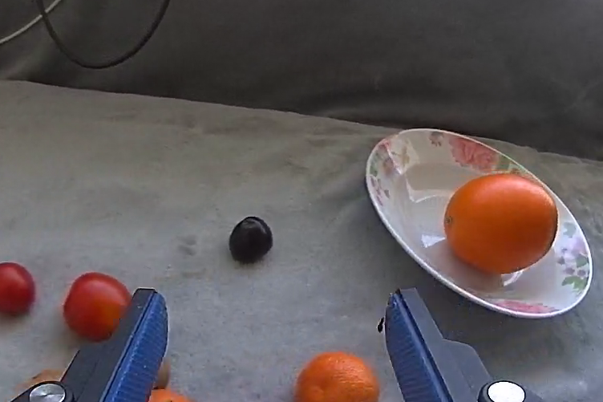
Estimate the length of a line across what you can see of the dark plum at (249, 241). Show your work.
Actual size ≈ 2.7 cm
Edge pixels: (232, 259), (267, 223)
Apparent size = sqrt((267 - 232)^2 + (259 - 223)^2) = 50 px
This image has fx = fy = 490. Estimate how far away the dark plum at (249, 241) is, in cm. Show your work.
Distance from the camera = focal length * actual size / apparent size = 490 * 2.7 / 50 = 26.5 cm
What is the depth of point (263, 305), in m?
0.250
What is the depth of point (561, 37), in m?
0.421
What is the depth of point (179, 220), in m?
0.282
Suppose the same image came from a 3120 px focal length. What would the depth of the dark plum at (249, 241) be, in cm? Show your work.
Distance from the camera = focal length * actual size / apparent size = 3120 * 2.7 / 50 = 168.5 cm
